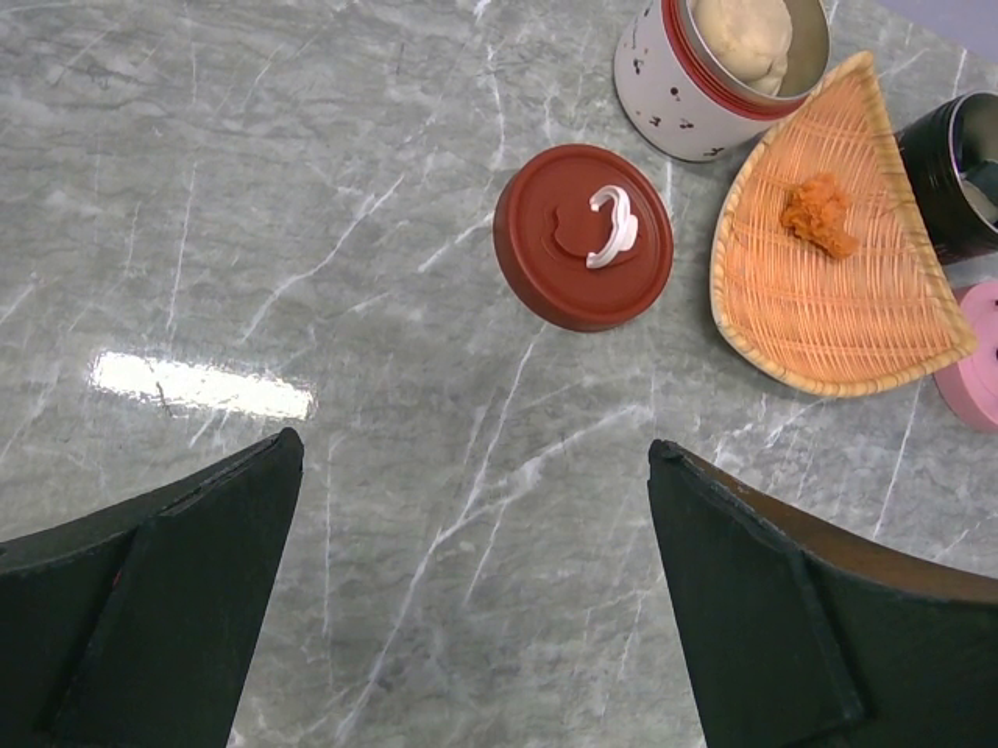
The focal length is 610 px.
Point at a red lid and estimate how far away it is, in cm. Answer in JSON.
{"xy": [546, 229], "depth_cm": 36.0}
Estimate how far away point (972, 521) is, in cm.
46.8
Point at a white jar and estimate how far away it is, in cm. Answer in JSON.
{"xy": [683, 102], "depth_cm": 36.6}
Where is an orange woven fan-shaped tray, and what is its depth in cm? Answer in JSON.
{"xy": [867, 323], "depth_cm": 44.3}
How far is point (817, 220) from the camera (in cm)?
42.2
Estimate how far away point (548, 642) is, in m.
0.339
